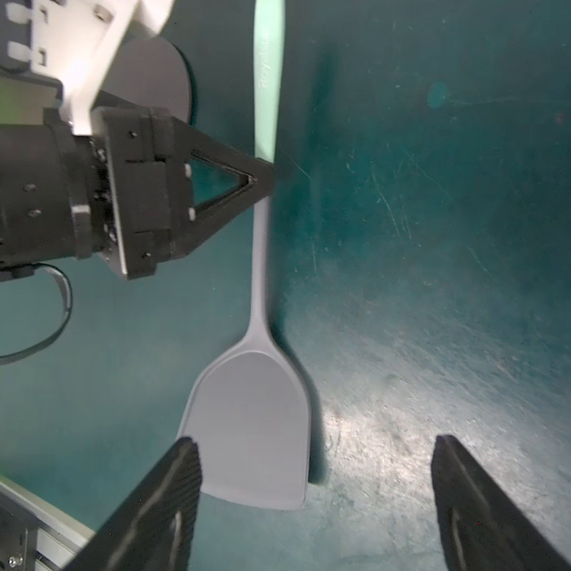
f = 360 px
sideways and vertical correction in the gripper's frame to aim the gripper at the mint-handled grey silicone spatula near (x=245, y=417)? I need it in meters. Shift 0.05m to the left and 0.13m down.
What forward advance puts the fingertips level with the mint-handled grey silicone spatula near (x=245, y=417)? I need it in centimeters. Approximately 12cm.
